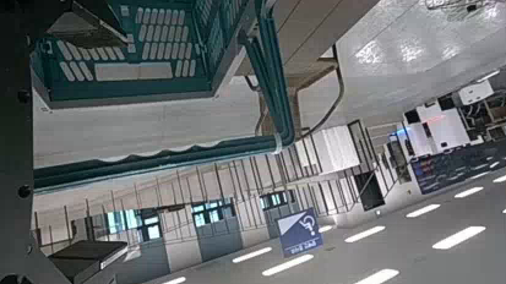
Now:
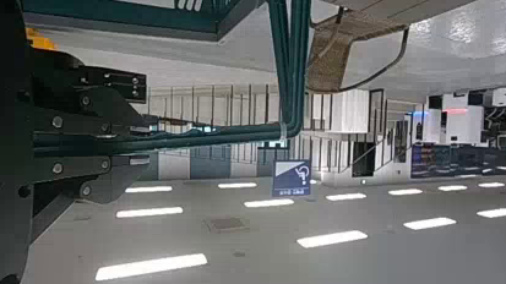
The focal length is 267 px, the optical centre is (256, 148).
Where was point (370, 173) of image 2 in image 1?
[381, 201]
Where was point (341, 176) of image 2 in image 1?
[354, 214]
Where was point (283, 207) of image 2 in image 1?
[304, 265]
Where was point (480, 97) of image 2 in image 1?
[450, 101]
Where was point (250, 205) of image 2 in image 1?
[269, 272]
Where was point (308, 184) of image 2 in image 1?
[317, 233]
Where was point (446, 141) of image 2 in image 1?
[438, 149]
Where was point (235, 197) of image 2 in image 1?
[252, 269]
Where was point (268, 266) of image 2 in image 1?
out of view
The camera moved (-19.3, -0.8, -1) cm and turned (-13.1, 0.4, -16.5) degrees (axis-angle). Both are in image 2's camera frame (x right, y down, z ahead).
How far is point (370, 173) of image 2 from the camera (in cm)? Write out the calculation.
Match in image 1: (381, 201)
Lens distortion: small
Without the rotation = (381, 201) rotated by (13.1, -0.4, 16.5) degrees = (364, 172)
Parallax in x = 364 - 370 = -6 px, too small to triangulate
Depth ≈ 750.6 cm
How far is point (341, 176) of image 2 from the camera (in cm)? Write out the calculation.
Match in image 1: (354, 214)
Lens distortion: small
Without the rotation = (354, 214) rotated by (13.1, -0.4, 16.5) degrees = (335, 176)
Parallax in x = 335 - 341 = -6 px, too small to triangulate
Depth ≈ 739.7 cm
